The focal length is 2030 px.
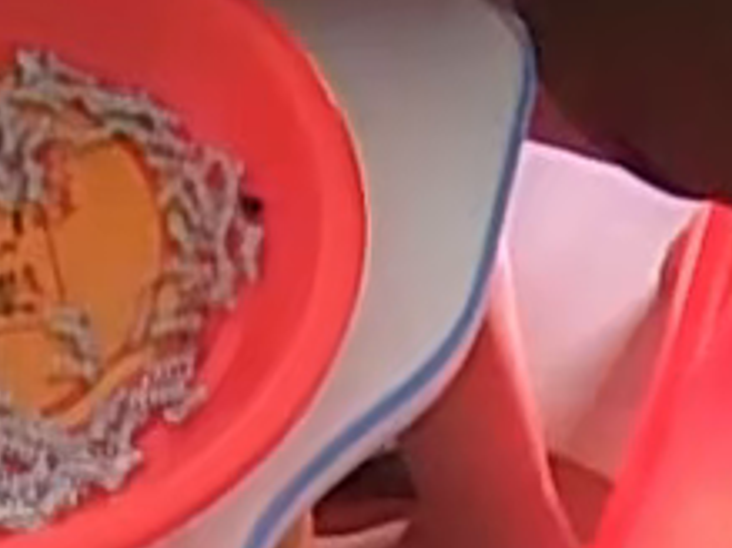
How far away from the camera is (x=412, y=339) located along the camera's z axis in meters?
0.659

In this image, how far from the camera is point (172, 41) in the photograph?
58.4 centimetres

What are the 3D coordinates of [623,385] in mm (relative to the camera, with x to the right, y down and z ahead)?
(187, 83, 1549)

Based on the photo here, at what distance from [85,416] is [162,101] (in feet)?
0.351

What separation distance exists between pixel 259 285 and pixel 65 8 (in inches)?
4.19

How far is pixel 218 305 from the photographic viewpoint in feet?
1.768

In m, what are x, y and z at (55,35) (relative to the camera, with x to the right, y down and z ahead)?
(-0.089, -0.069, 0.585)

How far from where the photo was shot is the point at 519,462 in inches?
48.06

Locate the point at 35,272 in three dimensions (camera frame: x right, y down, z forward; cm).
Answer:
(-8.9, -0.1, 54.4)

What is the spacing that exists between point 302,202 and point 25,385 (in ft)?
0.292

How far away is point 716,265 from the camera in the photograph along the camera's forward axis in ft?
4.110

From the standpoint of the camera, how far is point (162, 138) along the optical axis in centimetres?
57.6

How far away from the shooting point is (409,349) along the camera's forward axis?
65.8cm

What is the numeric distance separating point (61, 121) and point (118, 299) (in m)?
0.065

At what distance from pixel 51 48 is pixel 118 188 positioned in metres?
0.051

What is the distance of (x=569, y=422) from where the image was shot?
5.083 feet

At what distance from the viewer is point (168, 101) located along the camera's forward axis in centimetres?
58.0
